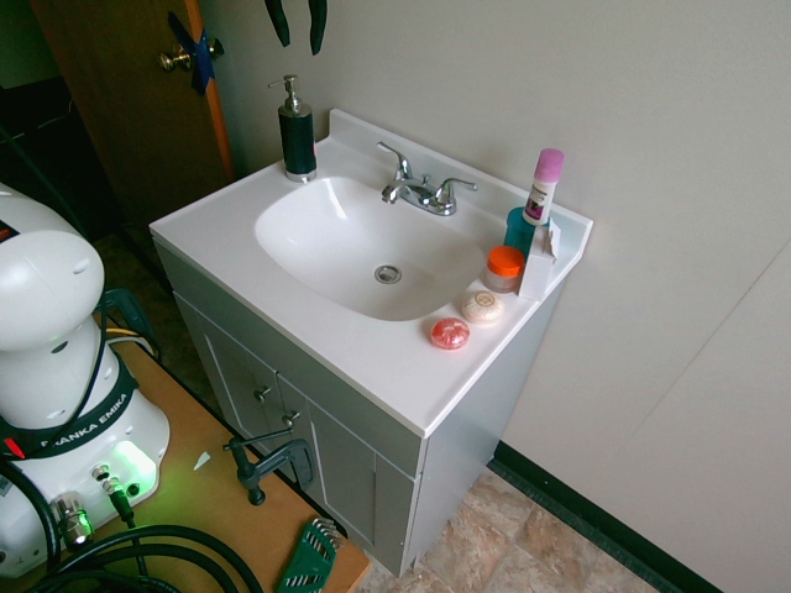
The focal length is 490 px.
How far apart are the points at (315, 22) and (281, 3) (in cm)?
8.1
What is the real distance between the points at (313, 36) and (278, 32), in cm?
7.3
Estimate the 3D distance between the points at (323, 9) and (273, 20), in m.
0.10
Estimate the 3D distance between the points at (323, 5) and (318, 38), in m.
0.05
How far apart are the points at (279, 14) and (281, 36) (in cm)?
3.5
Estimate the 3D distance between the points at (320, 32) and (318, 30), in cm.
1.2
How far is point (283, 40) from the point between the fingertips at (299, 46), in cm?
3.3
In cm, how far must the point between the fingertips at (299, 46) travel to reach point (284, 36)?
3.4
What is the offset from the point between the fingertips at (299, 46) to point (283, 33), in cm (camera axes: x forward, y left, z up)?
-0.2, 2.8, 2.1
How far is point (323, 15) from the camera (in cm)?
82.2
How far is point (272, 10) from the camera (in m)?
0.84
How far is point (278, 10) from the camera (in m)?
0.84
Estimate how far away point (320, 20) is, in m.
0.82
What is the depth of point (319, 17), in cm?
81.5
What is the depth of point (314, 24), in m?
0.82
